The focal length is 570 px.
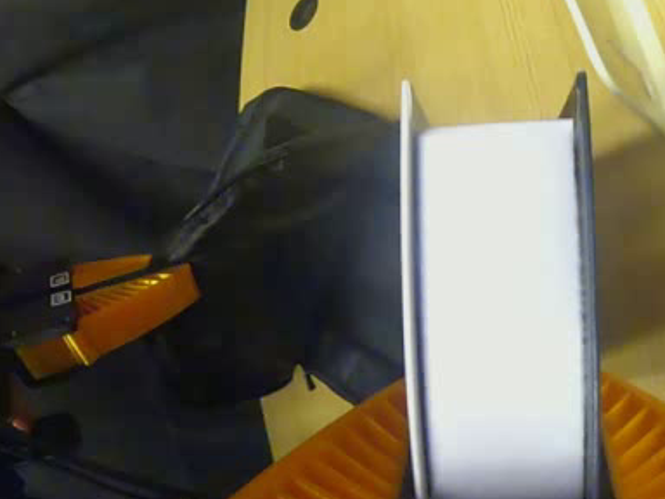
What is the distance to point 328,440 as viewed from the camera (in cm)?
12.0

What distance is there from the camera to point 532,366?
0.104 metres

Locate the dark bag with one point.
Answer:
(295, 241)

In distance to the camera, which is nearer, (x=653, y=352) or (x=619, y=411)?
(x=619, y=411)

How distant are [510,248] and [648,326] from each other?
0.280 meters

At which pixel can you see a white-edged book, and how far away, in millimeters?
(499, 382), 106 millimeters

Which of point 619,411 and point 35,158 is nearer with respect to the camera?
point 619,411

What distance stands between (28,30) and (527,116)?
785mm

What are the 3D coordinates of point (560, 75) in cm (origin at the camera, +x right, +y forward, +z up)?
(17.1, 37.7, 15.0)

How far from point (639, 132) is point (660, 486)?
322mm

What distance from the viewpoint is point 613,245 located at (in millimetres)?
342

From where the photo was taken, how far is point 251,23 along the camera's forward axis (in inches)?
29.02

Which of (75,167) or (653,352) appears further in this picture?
(75,167)

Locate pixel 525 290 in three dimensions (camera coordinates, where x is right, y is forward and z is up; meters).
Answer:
(0.038, 0.105, -0.010)

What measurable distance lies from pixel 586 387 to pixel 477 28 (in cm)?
42.9

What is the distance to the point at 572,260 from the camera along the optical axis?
10.2 cm

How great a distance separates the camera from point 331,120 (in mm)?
499

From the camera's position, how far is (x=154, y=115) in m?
0.924

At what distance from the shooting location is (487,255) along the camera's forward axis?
108 mm
